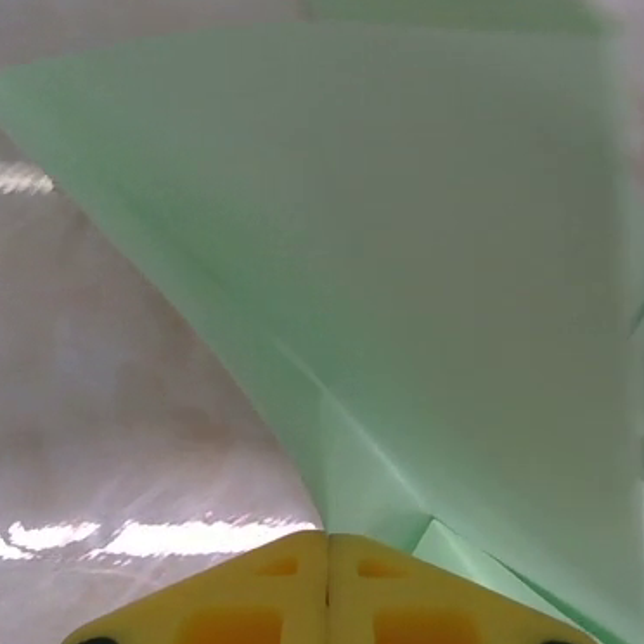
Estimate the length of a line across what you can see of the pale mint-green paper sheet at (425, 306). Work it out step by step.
Physical size ≈ 8.2 cm
Endpoints: (275, 430), (620, 147)
Apparent size = sqrt((620 - 275)^2 + (430 - 147)^2) = 446 px
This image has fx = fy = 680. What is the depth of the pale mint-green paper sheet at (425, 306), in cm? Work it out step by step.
Distance = focal length * physical size / apparent size = 680 * 8.2 / 446 = 12.5 cm
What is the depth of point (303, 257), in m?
0.117
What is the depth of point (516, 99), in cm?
12.0
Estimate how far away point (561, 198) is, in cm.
12.6
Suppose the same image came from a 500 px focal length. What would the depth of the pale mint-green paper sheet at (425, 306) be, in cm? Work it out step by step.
Distance = focal length * physical size / apparent size = 500 * 8.2 / 446 = 9.2 cm
